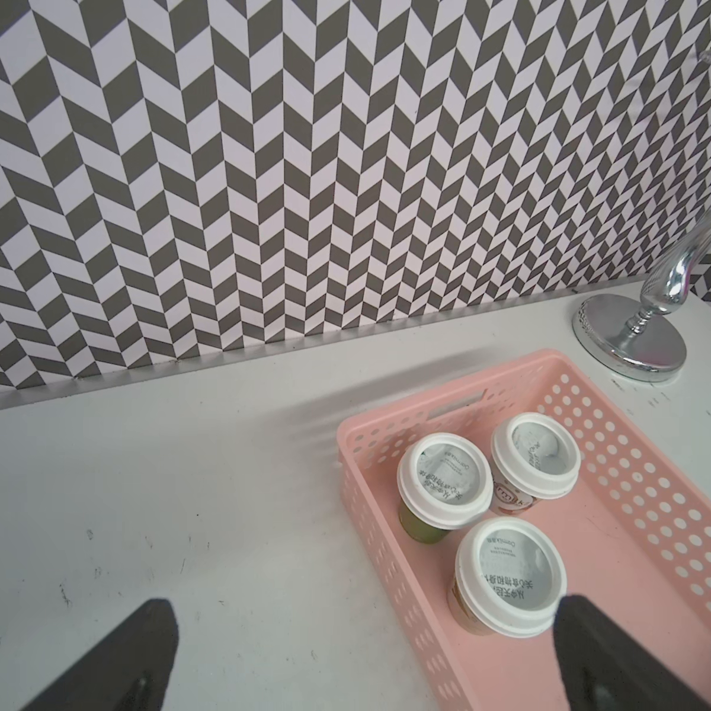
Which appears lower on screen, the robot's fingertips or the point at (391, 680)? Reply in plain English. The point at (391, 680) is lower in the 2D image.
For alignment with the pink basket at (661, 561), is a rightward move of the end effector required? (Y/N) Y.
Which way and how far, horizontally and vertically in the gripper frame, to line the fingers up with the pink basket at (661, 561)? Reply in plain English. Move 284 mm right and 208 mm down.
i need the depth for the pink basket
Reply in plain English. I'd say 355 mm.
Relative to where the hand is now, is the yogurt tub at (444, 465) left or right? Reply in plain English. Right, as far as I can tell.
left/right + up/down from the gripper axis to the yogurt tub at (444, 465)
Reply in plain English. It's 81 mm right and 113 mm down.
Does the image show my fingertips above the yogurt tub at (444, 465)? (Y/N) N.
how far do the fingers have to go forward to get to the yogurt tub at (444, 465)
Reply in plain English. About 191 mm along the axis.
